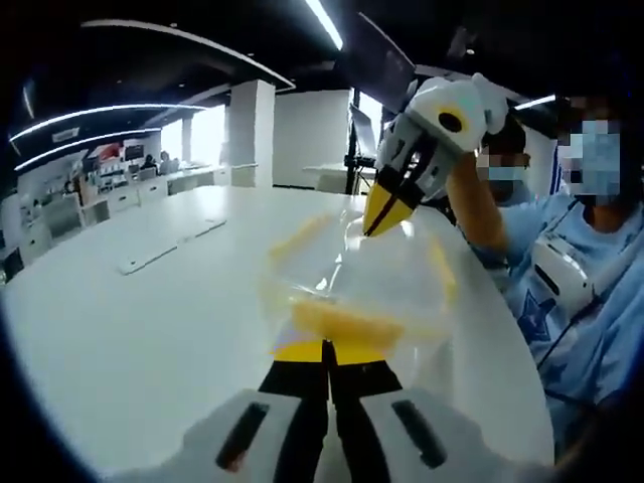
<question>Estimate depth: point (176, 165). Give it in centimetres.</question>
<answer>~371.4 cm</answer>
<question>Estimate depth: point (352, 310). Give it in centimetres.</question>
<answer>~22.5 cm</answer>
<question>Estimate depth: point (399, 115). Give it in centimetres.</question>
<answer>~18.4 cm</answer>
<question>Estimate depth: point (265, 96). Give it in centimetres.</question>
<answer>~366.5 cm</answer>
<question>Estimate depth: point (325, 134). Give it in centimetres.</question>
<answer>~440.1 cm</answer>
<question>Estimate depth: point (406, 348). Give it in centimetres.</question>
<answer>~17.2 cm</answer>
